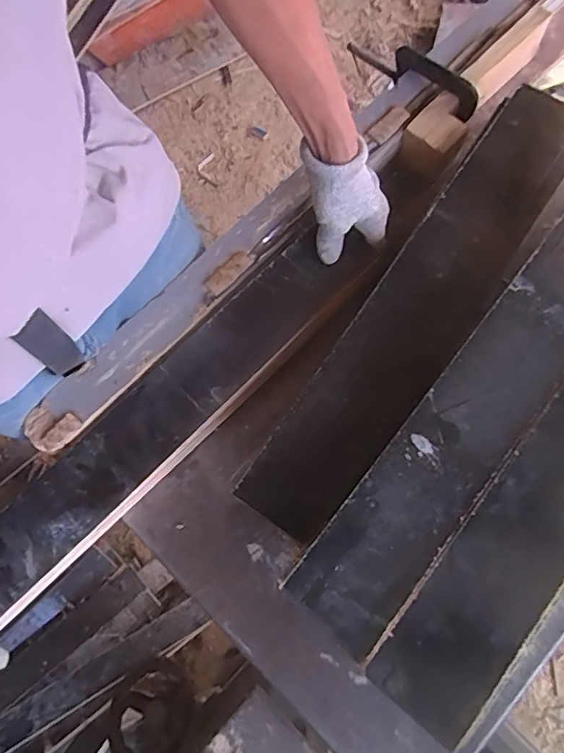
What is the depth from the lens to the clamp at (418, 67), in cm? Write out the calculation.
Edges: (351, 42), (474, 112)
True size parallel to the image plane ≈ 18.8 cm
Size in pixels = √((474 - 351)² + (112 - 42)²) = 142 px
Focal length ≈ 520 px
Depth = focal length · true size / size in pixels = 520 · 18.8 / 142 = 68.8 cm
